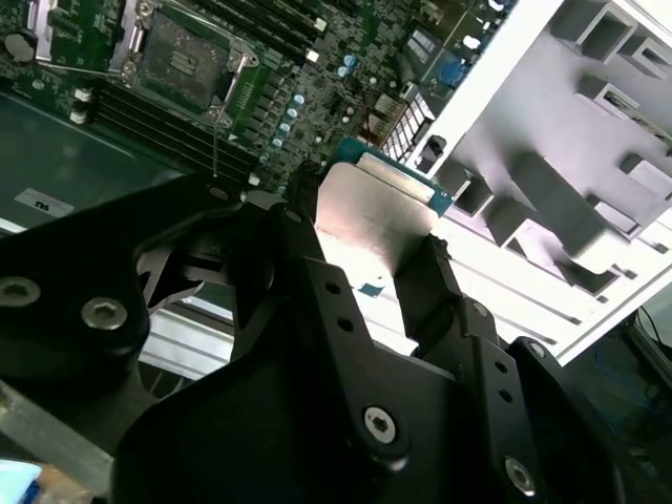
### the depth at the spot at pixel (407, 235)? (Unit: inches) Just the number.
5.8

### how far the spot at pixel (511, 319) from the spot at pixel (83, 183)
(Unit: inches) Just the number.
18.1

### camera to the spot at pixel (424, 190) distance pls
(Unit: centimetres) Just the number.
14.0

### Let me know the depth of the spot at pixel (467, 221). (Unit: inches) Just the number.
16.5

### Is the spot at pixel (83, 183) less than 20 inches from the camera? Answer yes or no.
yes

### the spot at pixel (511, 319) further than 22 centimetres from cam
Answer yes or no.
yes

